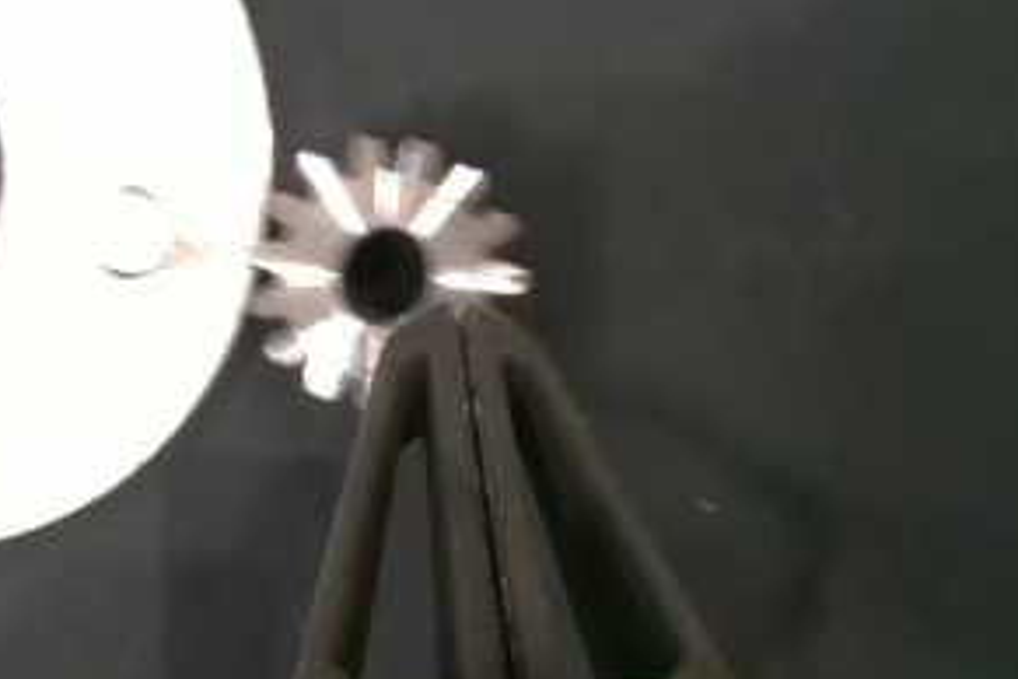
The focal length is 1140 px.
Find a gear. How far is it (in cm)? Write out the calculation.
Pixel: (386, 243)
Edges: (273, 316), (482, 175)
Apparent size = sqrt((482 - 273)^2 + (316 - 175)^2) = 252 px
True size ≈ 3.8 cm
Depth = focal length * true size / apparent size = 1140 * 3.8 / 252 = 17.2 cm
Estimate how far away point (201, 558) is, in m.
0.21
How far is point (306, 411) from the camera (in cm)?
20.3
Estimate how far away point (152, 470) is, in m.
0.21
